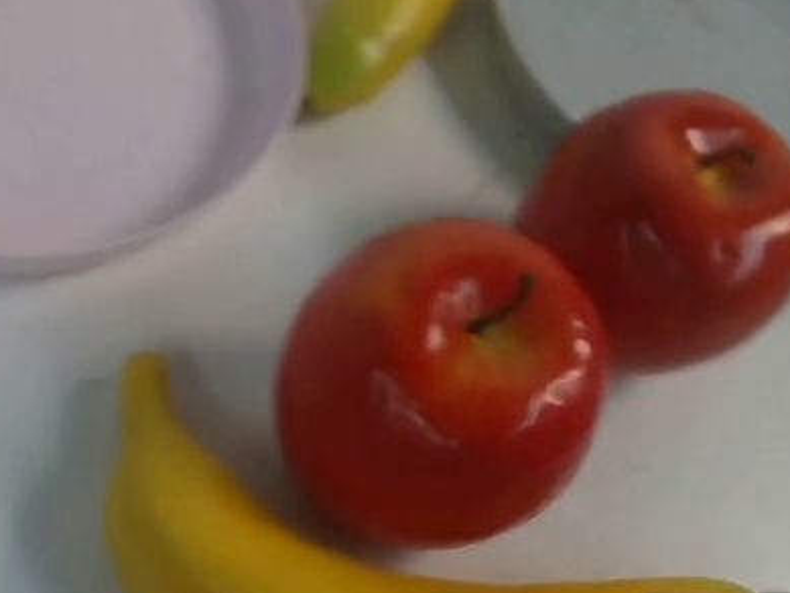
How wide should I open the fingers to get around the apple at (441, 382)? Close to 74mm.
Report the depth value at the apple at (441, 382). It's about 270mm away.
